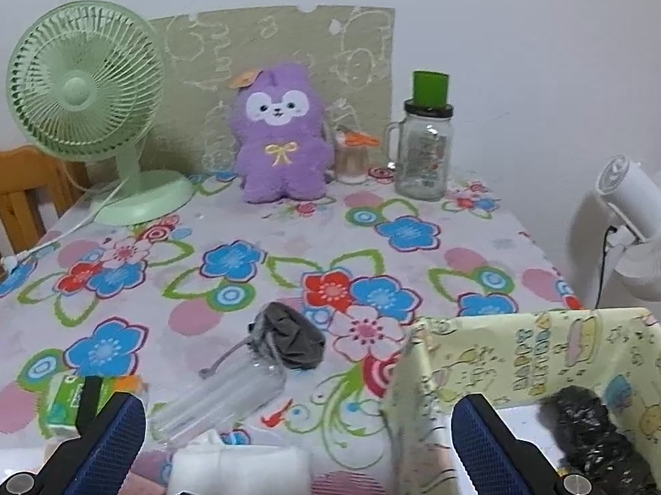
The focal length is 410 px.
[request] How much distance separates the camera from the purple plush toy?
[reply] 55.8 cm
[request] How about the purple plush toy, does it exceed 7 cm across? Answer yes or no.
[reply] yes
